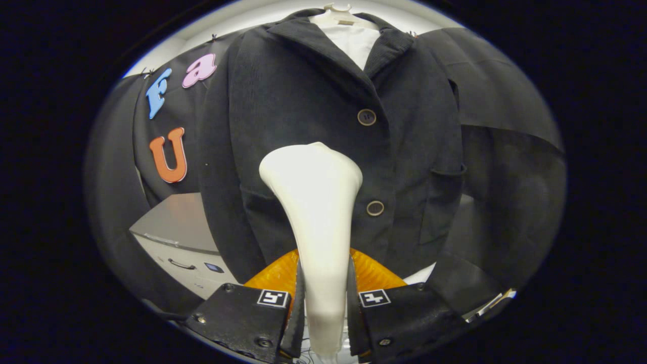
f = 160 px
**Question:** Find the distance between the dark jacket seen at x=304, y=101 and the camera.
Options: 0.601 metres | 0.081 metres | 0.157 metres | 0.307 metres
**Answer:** 0.157 metres

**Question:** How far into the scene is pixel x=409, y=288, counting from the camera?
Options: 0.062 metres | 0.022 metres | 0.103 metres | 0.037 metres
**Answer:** 0.062 metres

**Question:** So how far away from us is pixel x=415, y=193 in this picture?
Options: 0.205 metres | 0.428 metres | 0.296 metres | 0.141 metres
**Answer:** 0.205 metres

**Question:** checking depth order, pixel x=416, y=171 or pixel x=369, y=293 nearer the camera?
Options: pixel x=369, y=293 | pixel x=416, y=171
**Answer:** pixel x=369, y=293

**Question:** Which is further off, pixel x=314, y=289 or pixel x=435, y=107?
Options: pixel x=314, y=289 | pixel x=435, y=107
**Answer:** pixel x=435, y=107

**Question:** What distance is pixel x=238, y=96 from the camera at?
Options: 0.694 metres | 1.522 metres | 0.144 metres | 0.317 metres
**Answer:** 0.144 metres

